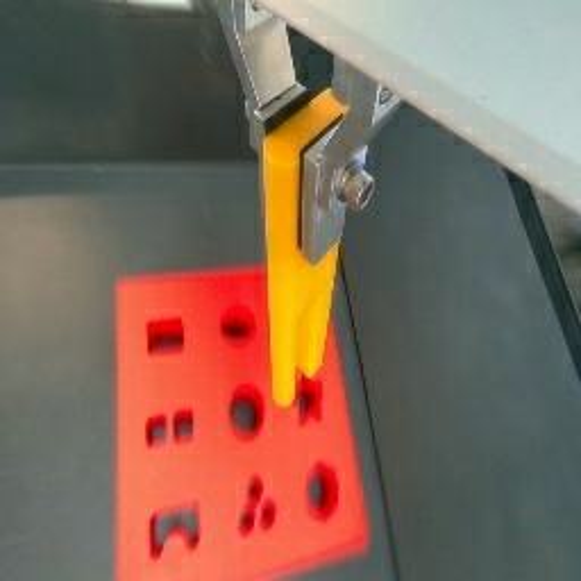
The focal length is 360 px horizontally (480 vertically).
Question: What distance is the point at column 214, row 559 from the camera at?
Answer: about 0.312 meters

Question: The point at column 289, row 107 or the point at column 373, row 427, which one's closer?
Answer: the point at column 289, row 107

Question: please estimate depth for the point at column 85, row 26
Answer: about 0.357 meters

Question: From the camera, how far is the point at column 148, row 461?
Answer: about 0.323 meters

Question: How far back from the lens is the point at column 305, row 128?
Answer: about 0.126 meters

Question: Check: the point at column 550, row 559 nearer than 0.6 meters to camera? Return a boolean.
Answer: true

